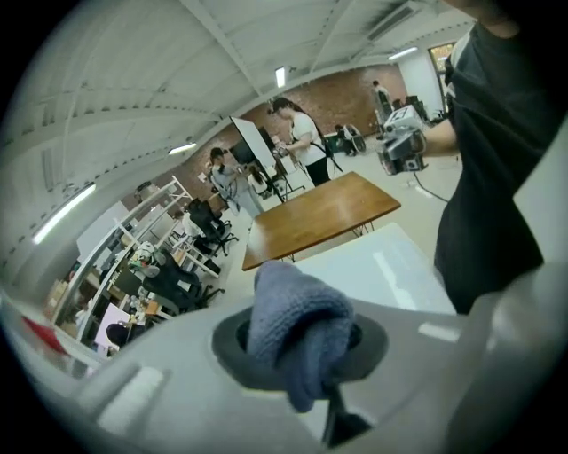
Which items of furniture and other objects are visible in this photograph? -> The photograph shows tables, office chairs, shelving, a whiteboard-like panel, a bunched cloth, ceiling lights and several people.
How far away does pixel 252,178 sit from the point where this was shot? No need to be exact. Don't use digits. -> three hundred sixteen centimetres
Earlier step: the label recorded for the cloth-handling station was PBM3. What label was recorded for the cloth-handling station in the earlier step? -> PBM3
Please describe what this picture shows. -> A fisheye view shows a bunched blue-grey cloth in the foreground of a workshop-like office, with tables, office chairs and several people beyond it.
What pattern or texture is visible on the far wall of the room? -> The far wall has a reddish-brown brick pattern.
